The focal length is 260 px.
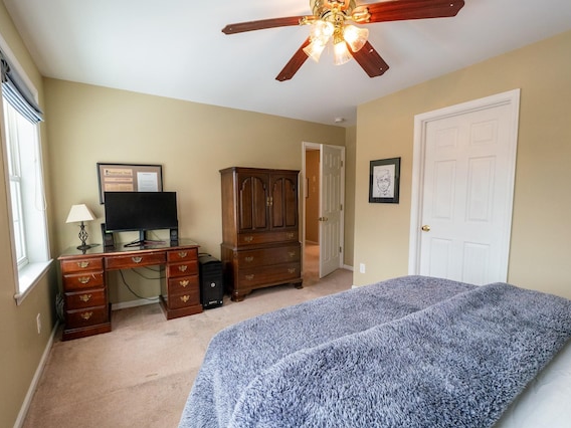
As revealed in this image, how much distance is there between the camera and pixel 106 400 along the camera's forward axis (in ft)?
5.33

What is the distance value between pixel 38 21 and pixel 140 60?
66 cm

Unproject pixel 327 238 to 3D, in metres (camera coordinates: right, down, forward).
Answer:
(0.67, 0.40, 4.31)

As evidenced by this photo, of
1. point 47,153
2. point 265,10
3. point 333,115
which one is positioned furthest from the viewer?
point 333,115

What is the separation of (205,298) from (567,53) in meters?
3.73

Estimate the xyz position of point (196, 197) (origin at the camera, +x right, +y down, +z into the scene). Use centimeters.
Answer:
(-114, -21, 332)

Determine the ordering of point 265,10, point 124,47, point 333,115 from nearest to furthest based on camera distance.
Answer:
point 265,10, point 124,47, point 333,115

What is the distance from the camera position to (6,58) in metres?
1.55

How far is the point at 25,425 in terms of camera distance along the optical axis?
143 cm

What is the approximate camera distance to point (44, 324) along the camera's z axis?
209 cm

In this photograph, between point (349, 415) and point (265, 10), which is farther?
point (265, 10)

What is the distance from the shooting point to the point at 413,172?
2854 mm

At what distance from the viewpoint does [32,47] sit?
200 cm

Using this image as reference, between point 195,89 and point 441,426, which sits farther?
point 195,89

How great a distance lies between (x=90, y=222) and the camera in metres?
2.78

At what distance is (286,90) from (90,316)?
299 centimetres

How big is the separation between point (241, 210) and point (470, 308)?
2.47 metres

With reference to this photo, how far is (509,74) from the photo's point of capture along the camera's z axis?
7.21 feet

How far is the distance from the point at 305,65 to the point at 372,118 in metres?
1.26

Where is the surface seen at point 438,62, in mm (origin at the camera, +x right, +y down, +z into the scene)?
(1345, -1333, 2355)

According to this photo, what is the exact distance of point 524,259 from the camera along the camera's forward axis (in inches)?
85.2

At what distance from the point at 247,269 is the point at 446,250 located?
220cm

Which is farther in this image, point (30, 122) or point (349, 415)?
point (30, 122)
